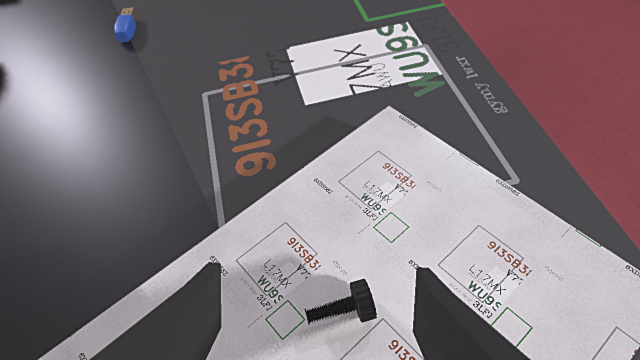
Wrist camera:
the spot at pixel (155, 170) to the plug at (125, 25) dist: 13.5 cm
distance from camera to the bolt at (350, 304): 15.2 cm
the spot at pixel (34, 198) observed depth: 23.5 cm
the plug at (125, 25) depth from viewpoint: 31.1 cm
the book at (381, 237) to the bolt at (350, 304) dist: 3.6 cm
the book at (381, 237) distance to camera: 17.8 cm
sensor-to-spot at pixel (155, 170) distance: 24.1 cm
the spot at pixel (598, 104) range from camera: 144.7 cm
